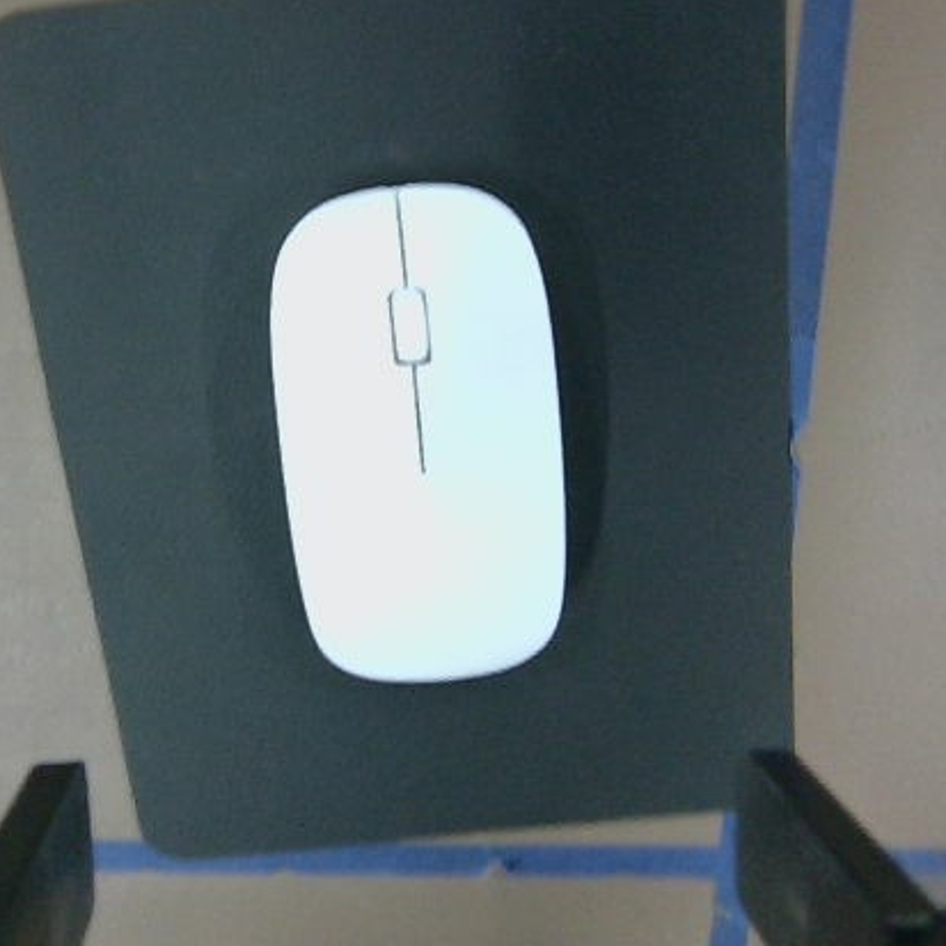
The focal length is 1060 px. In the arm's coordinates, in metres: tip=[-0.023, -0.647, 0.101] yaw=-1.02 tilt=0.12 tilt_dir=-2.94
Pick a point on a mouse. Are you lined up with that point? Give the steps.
Mouse: pixel (411, 317)
Where the gripper would land: (398, 589)
Offset right in the image ≈ 0.003 m
Offset up in the image ≈ 0.062 m
Image right, in the arm's axes = (cos(yaw), sin(yaw)) = (cos(-1.02), sin(-1.02)) = (0.523, -0.852)
Image up, in the arm's axes = (-sin(yaw), cos(yaw)) = (0.852, 0.523)
Move = offset right * image right + offset up * image up = 0.003 * (0.523, -0.852) + 0.062 * (0.852, 0.523) = (0.054, 0.030) m
New position = tip + move = (-0.023, -0.647) + (0.054, 0.030) = (0.031, -0.617) m
Length of the move = sqrt(0.054^2 + 0.030^2) = 0.062 m
Lined up (within 0.02 m)? 0.062 >= 0.02, so no
